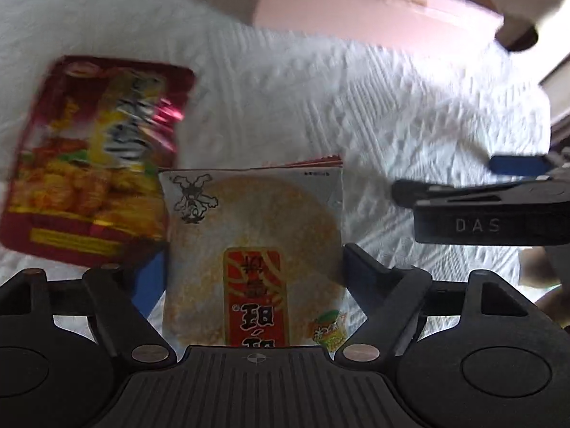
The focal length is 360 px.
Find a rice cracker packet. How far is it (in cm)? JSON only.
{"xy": [255, 239], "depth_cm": 11.8}
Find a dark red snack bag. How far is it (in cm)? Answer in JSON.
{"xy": [85, 200], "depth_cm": 15.9}
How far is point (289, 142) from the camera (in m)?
0.203
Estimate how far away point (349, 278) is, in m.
0.116
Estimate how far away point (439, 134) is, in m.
0.230
